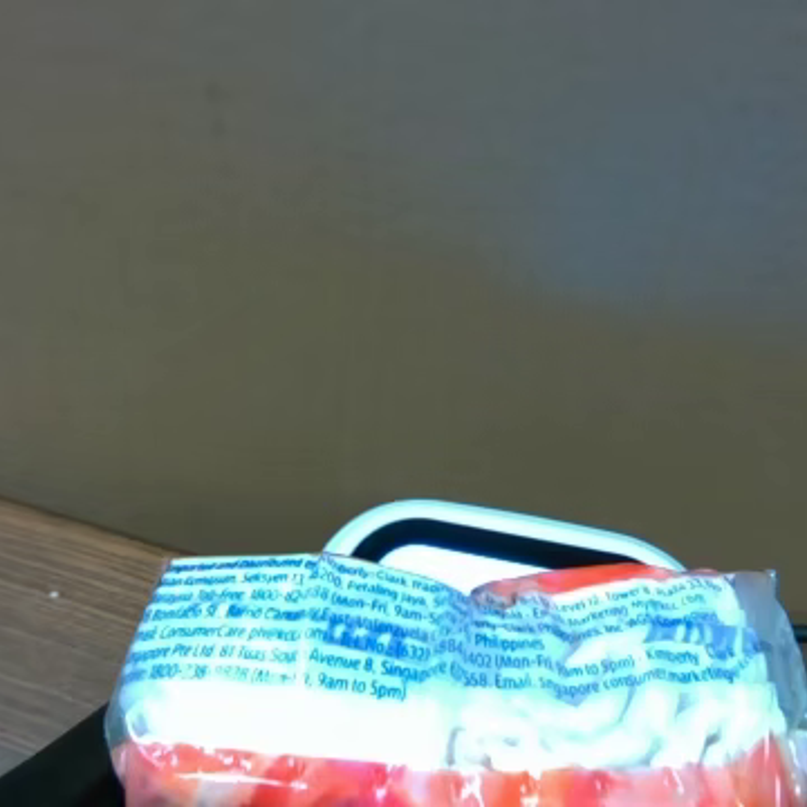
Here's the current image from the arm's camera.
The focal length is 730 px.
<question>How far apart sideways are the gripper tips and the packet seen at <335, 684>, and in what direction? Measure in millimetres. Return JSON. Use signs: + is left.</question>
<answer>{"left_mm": 10}</answer>
